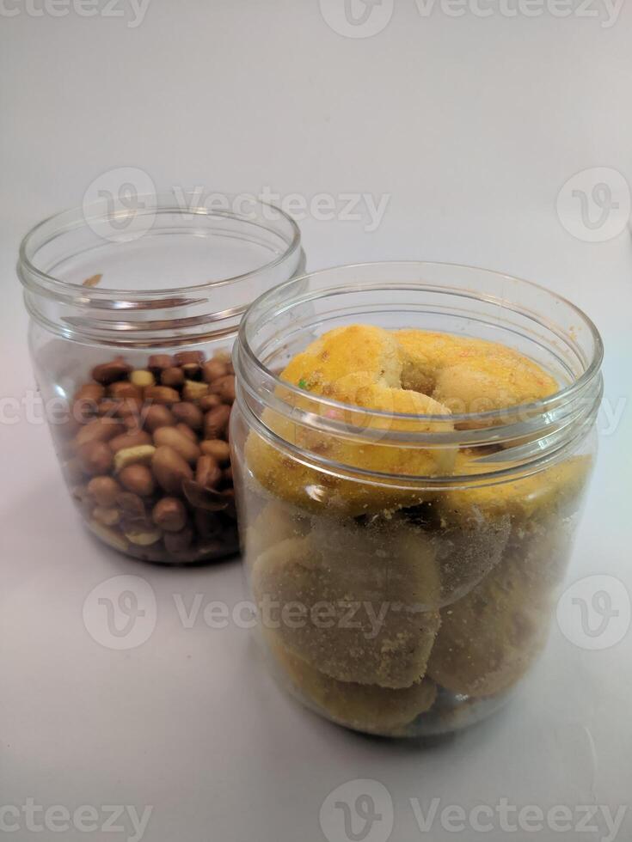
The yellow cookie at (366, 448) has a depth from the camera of 262mm.
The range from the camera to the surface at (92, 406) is 351mm.
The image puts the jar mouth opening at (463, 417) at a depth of 259mm.
